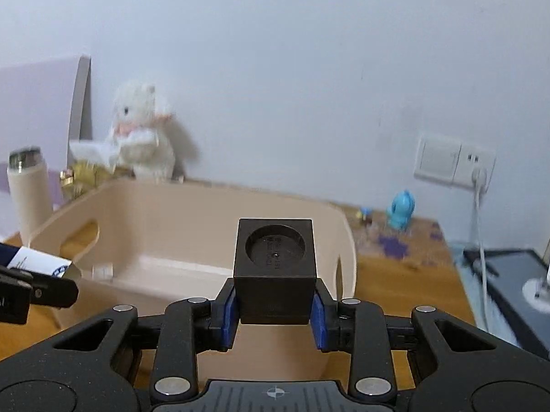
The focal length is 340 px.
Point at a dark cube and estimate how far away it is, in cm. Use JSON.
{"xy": [276, 274], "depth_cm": 11.6}
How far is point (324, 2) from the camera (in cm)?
55.2
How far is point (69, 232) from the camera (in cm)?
31.5
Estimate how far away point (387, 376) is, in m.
0.060
